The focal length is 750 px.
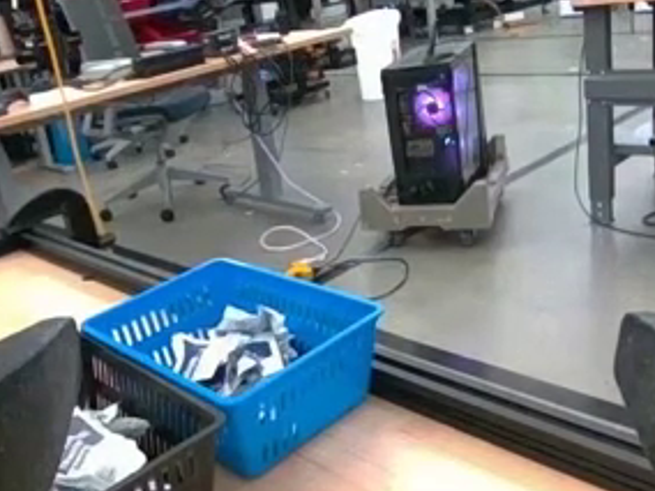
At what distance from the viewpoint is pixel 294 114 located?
14.076 feet

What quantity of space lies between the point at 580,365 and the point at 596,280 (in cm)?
44.2

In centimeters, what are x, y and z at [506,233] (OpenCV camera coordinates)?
(57.2, -4.0, 247.0)

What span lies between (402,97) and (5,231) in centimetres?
179.4

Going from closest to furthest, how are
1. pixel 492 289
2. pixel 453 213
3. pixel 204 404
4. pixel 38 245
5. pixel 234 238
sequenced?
pixel 204 404 < pixel 38 245 < pixel 492 289 < pixel 453 213 < pixel 234 238

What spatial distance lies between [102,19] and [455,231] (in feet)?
4.88

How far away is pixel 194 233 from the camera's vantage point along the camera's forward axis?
9.322 feet

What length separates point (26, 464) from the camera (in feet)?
0.29

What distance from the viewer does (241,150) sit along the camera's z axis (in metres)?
3.77

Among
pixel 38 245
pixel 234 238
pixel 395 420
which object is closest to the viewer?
pixel 395 420

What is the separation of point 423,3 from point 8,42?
228.1 centimetres

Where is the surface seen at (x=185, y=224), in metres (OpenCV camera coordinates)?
(-0.573, -0.085, 2.965)

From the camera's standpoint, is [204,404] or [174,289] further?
[174,289]

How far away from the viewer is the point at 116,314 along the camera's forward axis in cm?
47.2

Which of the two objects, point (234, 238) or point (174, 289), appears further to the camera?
point (234, 238)

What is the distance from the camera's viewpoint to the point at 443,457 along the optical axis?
0.39 metres

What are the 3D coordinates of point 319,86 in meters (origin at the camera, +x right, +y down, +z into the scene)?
(-0.058, -0.969, 4.515)

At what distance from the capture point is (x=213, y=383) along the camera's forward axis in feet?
1.38

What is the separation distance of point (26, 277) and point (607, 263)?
183.2 cm

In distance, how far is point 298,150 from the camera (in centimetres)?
368.5

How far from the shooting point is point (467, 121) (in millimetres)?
2495

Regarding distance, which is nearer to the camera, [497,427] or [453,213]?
[497,427]

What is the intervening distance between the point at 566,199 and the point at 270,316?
7.868 ft
